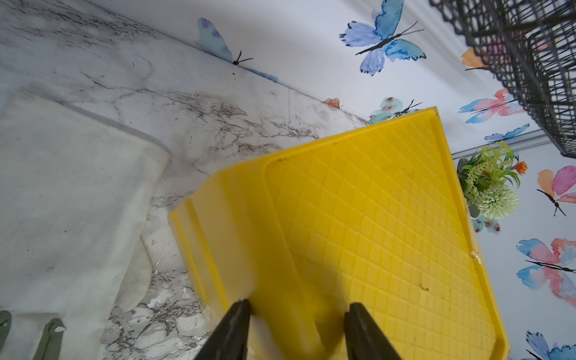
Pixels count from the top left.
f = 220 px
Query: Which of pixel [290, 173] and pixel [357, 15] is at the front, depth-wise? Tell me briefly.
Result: Pixel [290, 173] is in front.
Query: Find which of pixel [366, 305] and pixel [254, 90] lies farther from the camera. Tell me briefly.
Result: The more distant is pixel [254, 90].
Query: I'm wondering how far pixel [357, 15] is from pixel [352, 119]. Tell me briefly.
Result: About 22.3 centimetres, straight-line.
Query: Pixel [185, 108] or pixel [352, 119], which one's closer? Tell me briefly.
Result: Pixel [185, 108] is in front.
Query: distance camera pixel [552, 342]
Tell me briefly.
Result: Its depth is about 49.2 centimetres.
